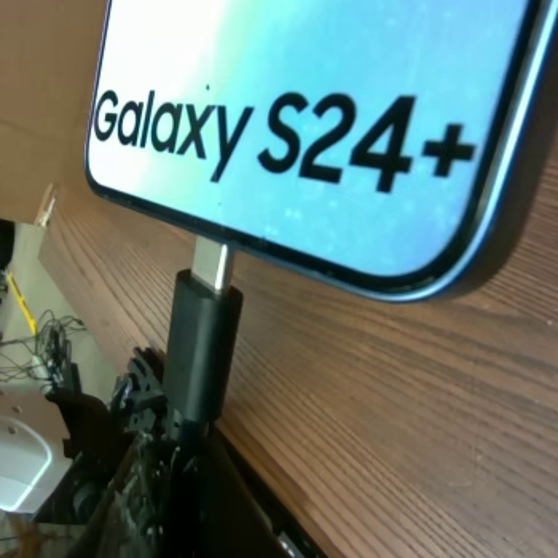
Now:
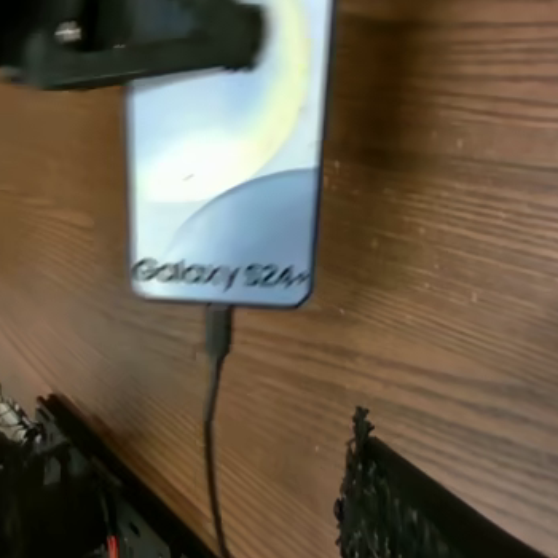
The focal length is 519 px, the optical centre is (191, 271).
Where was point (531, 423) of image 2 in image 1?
out of view
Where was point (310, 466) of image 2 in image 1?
[463, 474]
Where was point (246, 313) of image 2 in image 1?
[418, 305]
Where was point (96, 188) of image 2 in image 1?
hidden
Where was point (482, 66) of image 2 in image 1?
out of view
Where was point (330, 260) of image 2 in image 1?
[546, 268]
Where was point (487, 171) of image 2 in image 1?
out of view
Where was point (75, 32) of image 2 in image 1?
out of view
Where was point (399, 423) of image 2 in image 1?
out of view
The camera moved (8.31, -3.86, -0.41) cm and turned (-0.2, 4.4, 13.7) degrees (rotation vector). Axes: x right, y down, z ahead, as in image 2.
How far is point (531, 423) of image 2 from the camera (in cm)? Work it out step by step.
In image 1: out of view, so can't triangulate
Estimated depth ≈ 21.6 cm
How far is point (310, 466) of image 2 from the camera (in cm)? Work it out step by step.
In image 1: (463, 474)
Lens distortion: small
With the camera's turn undone = (463, 474) rotated by (0.2, -4.4, -13.7) degrees = (452, 401)
Shift in x = 452 − 310 = 142 px
Pixels from centre = 452 − 191 = 261 px
Depth = (focal length × move right − pixels from centre × move ahead) ÷ shift = (519 × 8.31 − 261 × (-0.41)) ÷ 142 = (4312.89 − (-107.01)) ÷ 142 = 4419.9 ÷ 142 = 31.1 cm
